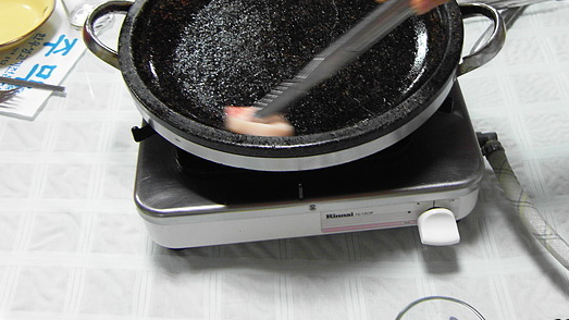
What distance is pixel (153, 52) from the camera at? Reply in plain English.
The depth is 851 millimetres.
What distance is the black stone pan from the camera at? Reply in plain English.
The depth is 880 millimetres.
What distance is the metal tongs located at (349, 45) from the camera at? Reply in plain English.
The depth is 758 millimetres.
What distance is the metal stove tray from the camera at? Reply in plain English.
The depth is 783 millimetres.
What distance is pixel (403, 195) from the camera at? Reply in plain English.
The depth is 776 millimetres.
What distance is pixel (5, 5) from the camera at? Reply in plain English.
The depth is 1082 millimetres.
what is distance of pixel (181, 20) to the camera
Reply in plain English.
Roughly 895 millimetres.
